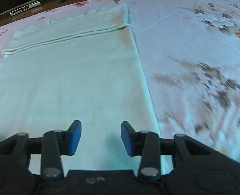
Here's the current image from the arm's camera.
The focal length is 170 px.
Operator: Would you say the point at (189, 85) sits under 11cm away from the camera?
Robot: nope
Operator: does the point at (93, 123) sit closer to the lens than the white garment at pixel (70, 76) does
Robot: yep
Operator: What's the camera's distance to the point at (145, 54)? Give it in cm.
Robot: It's 32.2cm away.
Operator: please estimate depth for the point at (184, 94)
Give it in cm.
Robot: Maybe 25.0cm.
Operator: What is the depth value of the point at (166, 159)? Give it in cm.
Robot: The camera is 17.1cm from the point at (166, 159).
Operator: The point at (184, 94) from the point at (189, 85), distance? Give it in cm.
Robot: Straight line: 2.4cm.
